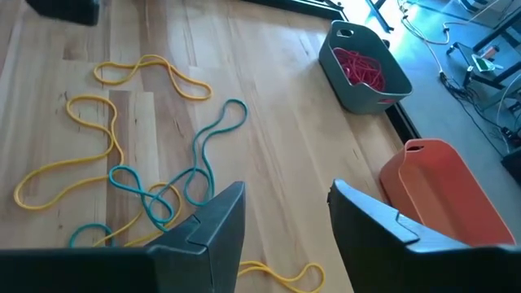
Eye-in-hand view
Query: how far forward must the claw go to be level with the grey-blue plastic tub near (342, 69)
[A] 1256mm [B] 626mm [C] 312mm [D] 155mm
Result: [C]
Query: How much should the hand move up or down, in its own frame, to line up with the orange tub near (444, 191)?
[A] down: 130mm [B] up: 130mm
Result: [A]
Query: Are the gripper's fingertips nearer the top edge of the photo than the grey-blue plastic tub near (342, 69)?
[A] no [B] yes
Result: [A]
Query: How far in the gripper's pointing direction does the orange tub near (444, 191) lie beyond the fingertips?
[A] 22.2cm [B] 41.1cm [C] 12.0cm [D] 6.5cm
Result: [A]
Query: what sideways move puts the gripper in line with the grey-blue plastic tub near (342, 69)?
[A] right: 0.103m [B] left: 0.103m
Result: [A]
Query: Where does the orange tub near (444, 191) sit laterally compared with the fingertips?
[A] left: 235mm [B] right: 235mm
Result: [B]
